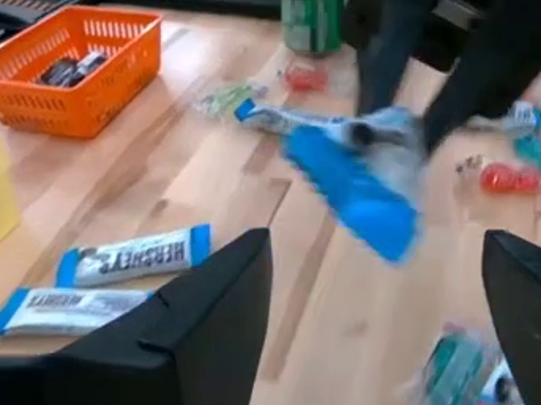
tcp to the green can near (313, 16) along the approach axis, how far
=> Approximately 432 mm.
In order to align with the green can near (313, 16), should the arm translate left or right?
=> Left, judging by the image.
